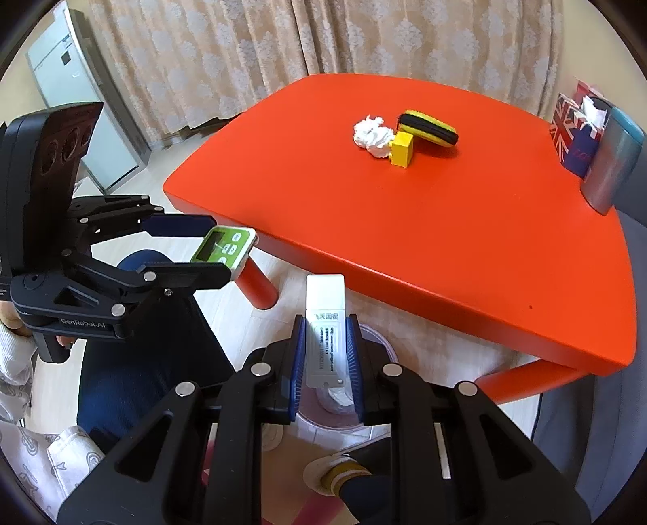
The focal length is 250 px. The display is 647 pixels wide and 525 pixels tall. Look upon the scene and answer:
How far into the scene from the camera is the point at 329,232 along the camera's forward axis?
0.23 m

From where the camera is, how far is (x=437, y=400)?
0.07m

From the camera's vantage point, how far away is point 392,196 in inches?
9.63

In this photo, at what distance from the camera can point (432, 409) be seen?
6.3cm

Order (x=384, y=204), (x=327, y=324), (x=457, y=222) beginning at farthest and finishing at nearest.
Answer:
(x=384, y=204)
(x=457, y=222)
(x=327, y=324)

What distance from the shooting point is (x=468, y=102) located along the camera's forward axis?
1.190ft

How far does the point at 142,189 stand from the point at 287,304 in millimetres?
1521

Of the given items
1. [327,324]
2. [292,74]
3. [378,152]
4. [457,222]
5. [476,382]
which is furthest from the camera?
[292,74]

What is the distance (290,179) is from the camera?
28.5 cm

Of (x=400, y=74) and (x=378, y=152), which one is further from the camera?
(x=400, y=74)

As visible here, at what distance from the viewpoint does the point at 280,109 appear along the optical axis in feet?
1.39

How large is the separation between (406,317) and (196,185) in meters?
0.60

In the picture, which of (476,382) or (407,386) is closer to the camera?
(407,386)

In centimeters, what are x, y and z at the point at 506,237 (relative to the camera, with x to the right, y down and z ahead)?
(18.0, -2.4, 19.5)

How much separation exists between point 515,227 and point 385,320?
1.640ft

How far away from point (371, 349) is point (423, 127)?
254 millimetres

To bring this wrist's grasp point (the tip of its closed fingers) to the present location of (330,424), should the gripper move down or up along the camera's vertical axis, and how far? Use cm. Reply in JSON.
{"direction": "down", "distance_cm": 30.9}

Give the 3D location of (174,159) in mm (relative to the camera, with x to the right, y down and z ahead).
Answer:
(-1097, -754, 1490)

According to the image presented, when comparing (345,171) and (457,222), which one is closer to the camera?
(457,222)

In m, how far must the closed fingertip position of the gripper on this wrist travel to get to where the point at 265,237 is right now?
0.15

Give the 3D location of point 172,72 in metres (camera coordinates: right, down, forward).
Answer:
(-0.946, -1.188, 1.001)

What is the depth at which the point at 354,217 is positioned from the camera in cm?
23.6

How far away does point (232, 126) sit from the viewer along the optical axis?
1.383 feet

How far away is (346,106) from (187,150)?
5.370 feet

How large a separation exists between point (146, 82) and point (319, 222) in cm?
188.4

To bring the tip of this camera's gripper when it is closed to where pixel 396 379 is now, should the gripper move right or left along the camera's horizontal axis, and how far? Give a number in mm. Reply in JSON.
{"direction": "right", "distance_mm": 23}

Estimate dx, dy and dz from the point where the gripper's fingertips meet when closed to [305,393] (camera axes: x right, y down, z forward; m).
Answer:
(-0.043, 0.262, 0.379)
